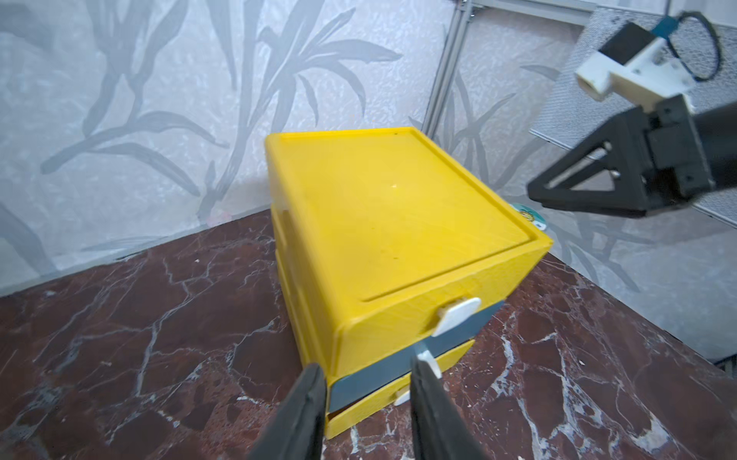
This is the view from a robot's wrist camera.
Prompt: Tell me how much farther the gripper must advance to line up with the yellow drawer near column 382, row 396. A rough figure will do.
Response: 101mm

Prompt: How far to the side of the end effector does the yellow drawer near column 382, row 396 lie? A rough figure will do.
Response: right by 16mm

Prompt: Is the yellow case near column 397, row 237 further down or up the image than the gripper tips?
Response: up

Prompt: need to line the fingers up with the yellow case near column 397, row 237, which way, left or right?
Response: right

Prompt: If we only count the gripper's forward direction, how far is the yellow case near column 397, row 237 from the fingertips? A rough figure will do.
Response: 101mm

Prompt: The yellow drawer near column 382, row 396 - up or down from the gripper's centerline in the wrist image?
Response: down

